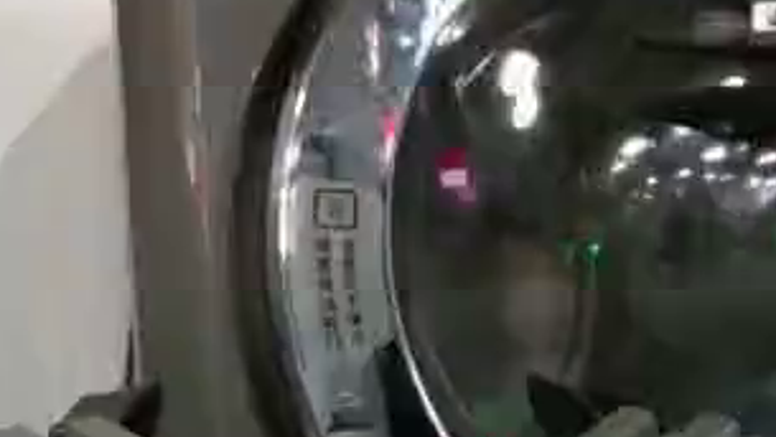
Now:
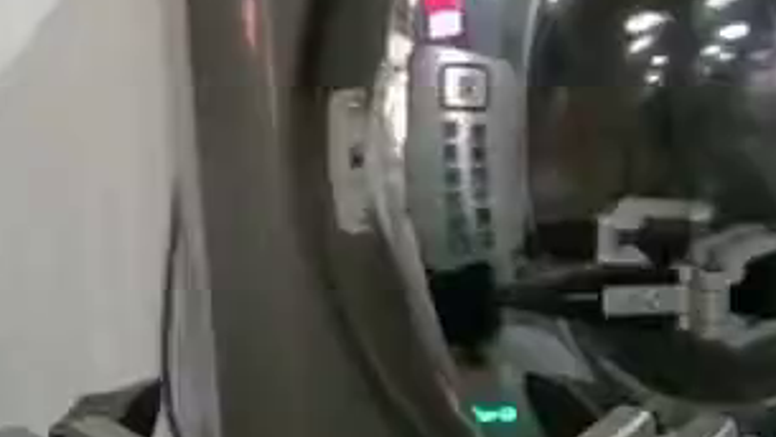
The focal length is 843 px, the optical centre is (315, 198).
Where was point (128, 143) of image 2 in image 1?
[93, 267]
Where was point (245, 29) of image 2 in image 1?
[183, 146]
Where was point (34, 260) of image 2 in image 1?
out of view
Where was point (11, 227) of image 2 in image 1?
out of view
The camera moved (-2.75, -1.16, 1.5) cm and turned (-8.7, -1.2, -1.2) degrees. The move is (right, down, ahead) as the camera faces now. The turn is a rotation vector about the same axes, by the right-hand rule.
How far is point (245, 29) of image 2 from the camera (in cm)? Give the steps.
Match in image 1: (183, 146)
Lens distortion: small
With the camera's turn undone = (183, 146) rotated by (8.7, 1.2, 1.2) degrees = (201, 13)
Shift in x = 201 - 245 = -44 px
Pixels from centre = 201 - 315 = -114 px
Depth = (focal length * move right - pixels from centre * move ahead) / shift = (843 * (-2.75) - (-114) * 1.5) / (-44) = (-2318.25 - (-171)) / (-44) = -2147.25 / (-44) = 48.8 cm
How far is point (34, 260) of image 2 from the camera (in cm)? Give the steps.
Match in image 1: out of view, so can't triangulate
Estimated depth ~ 112.4 cm
